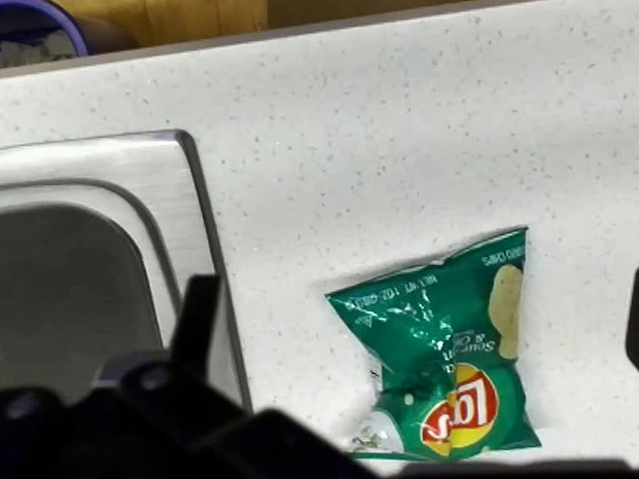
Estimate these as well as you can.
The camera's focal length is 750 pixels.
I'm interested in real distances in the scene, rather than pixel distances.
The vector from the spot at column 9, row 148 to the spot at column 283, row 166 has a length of 0.159 m.
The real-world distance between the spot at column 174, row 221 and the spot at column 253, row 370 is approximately 0.118 m.
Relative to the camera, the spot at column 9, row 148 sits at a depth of 0.425 m.
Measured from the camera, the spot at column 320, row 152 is 0.440 m away.
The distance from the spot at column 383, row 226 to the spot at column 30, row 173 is 0.212 m.
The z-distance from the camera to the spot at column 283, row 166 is 0.442 m.
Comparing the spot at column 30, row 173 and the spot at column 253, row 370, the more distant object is the spot at column 253, row 370.
